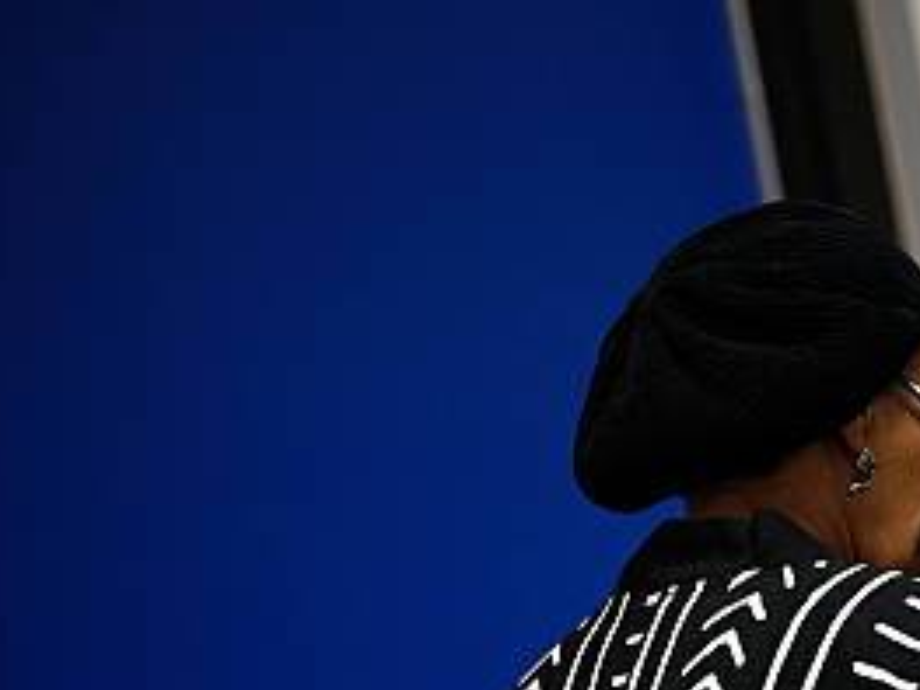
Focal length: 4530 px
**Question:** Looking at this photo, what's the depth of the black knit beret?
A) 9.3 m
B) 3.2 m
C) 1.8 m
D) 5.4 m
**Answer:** B

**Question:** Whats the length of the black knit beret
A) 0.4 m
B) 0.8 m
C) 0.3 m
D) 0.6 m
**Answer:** C

